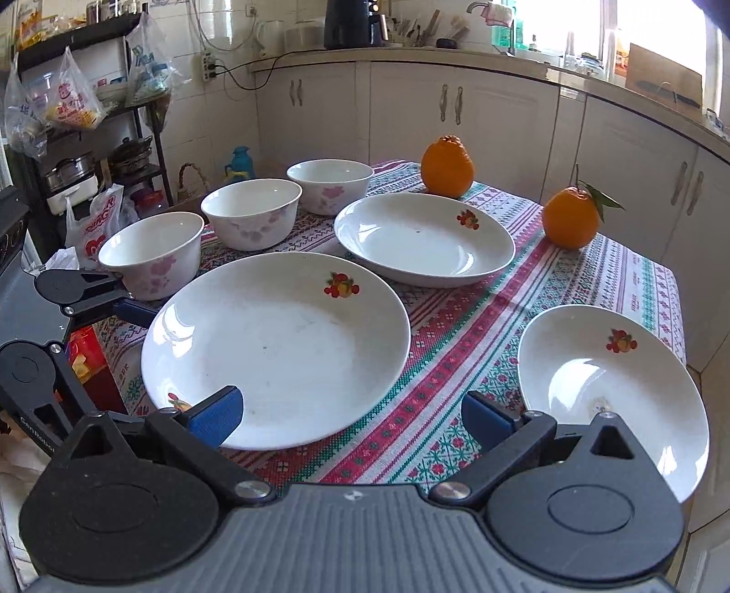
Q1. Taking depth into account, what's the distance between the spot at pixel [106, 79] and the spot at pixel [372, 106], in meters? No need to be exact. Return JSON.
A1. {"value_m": 1.27}

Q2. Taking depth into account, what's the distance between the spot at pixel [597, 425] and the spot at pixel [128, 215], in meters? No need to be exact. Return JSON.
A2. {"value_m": 1.33}

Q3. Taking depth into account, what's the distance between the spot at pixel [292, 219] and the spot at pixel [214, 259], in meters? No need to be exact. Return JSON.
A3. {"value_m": 0.09}

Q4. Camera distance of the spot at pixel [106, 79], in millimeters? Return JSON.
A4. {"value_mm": 971}

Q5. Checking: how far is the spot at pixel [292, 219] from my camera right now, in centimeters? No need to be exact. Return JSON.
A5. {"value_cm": 35}

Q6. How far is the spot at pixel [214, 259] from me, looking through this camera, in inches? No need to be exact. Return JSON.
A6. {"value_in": 13}

